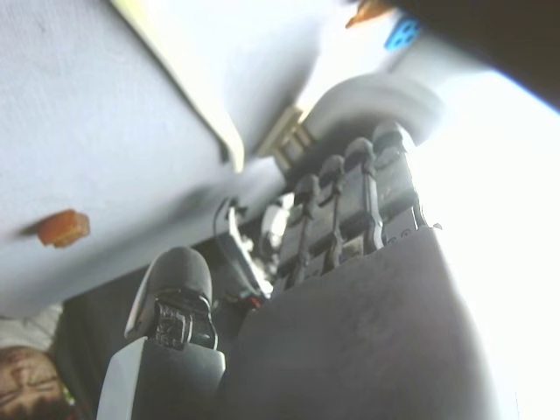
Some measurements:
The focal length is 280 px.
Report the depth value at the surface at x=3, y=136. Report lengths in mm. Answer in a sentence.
It's 189 mm away.
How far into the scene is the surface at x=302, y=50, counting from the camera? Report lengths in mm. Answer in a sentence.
The camera is 283 mm from the surface at x=302, y=50.
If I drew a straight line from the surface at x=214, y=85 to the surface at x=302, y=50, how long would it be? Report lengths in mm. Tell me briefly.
Estimated: 96 mm.
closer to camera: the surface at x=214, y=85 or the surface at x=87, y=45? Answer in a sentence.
Pretty sure it's the surface at x=87, y=45.
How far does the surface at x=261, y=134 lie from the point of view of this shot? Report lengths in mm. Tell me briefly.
408 mm from the camera.
